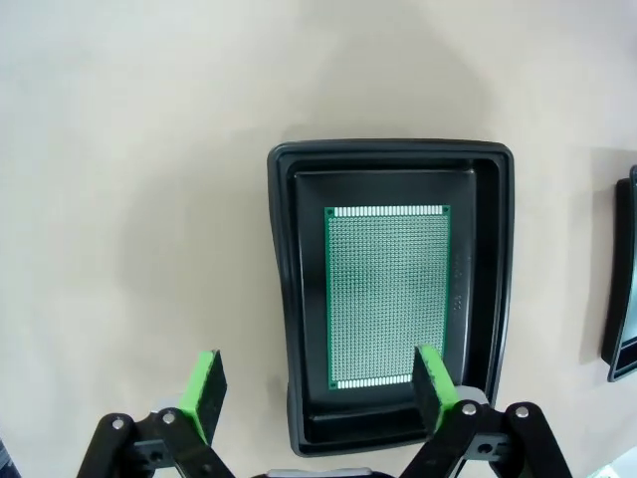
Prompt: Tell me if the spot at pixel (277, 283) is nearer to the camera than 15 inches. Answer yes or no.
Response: Yes.

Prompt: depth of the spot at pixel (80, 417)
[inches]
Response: 8.5

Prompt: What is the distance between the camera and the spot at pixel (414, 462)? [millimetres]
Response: 78

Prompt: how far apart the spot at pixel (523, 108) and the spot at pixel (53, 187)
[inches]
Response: 13.0

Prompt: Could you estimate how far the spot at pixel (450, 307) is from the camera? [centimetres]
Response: 22.9

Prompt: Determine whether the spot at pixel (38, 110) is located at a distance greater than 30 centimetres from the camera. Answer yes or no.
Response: No.

